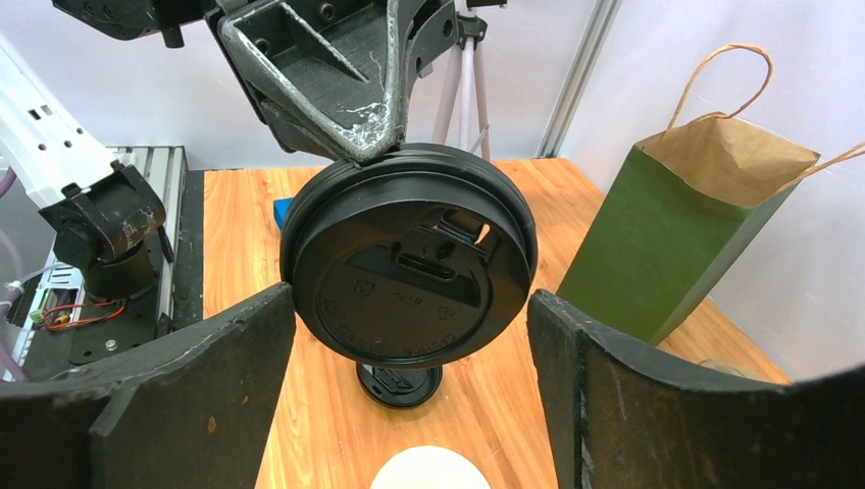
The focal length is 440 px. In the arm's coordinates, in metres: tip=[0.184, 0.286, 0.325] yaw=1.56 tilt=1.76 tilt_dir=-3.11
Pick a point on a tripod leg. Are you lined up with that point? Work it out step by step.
Tripod leg: at (452, 76)
Spot straight below the gripper: (410, 294)
Offset right in the picture ≈ 0.045 m
Offset up in the picture ≈ 0.432 m
Picture right, in the arm's axes = (cos(yaw), sin(yaw)) = (cos(1.56), sin(1.56)) = (0.011, 1.000)
Picture up, in the arm's axes = (-sin(yaw), cos(yaw)) = (-1.000, 0.011)
Move = offset right × picture right + offset up × picture up = 0.045 × (0.011, 1.000) + 0.432 × (-1.000, 0.011) = (-0.432, 0.050) m
Target = tip + move = (0.184, 0.286) + (-0.432, 0.050) = (-0.248, 0.336) m
Length of the move = √((-0.432)² + 0.050²) = 0.435 m
Lined up (within 0.02 m)? 0.435 ≥ 0.02, so no
